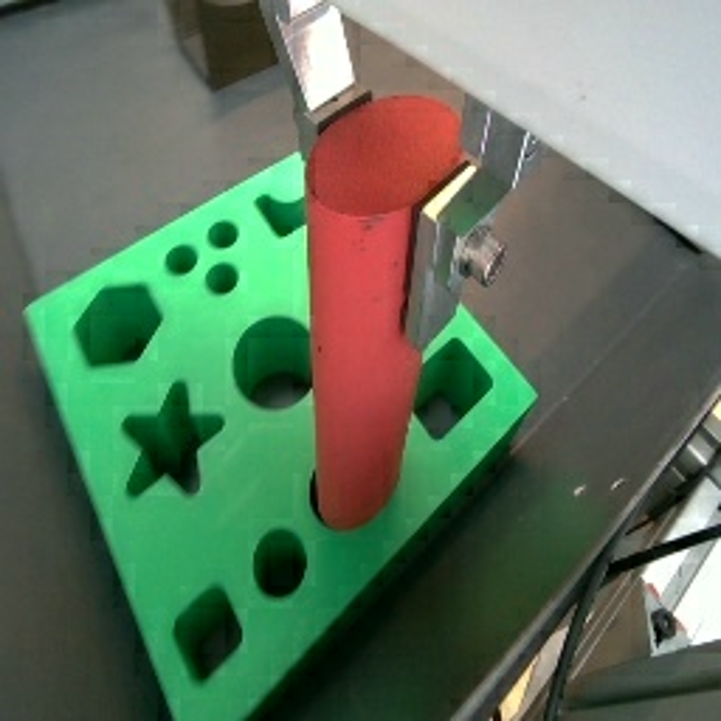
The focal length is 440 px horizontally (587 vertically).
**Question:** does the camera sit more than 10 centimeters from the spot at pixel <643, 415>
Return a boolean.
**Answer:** True

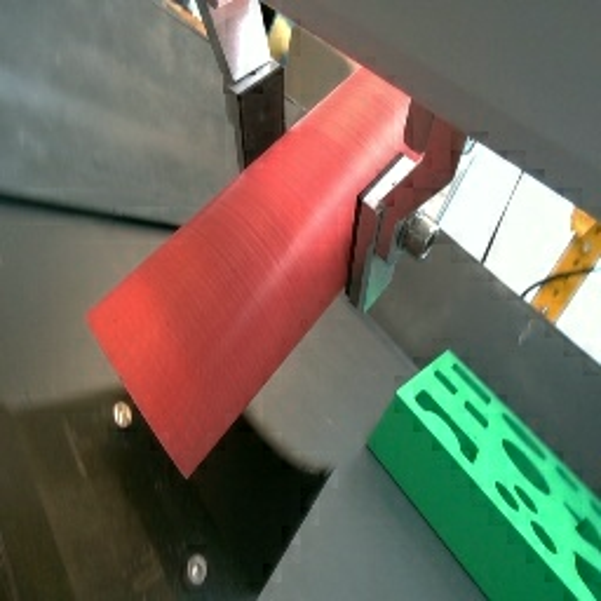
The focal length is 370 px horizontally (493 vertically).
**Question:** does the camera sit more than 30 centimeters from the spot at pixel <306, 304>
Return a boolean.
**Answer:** False

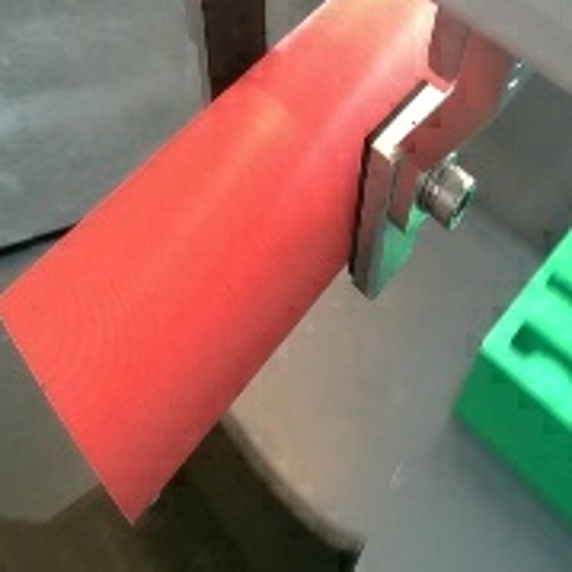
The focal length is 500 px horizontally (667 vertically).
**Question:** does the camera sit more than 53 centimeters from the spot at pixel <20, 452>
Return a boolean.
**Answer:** False

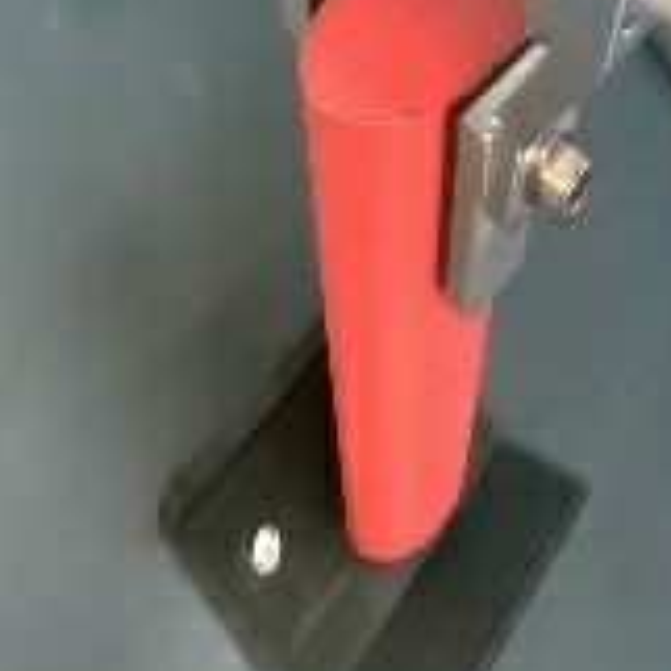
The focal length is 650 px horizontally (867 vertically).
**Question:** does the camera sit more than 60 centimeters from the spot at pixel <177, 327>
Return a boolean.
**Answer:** False

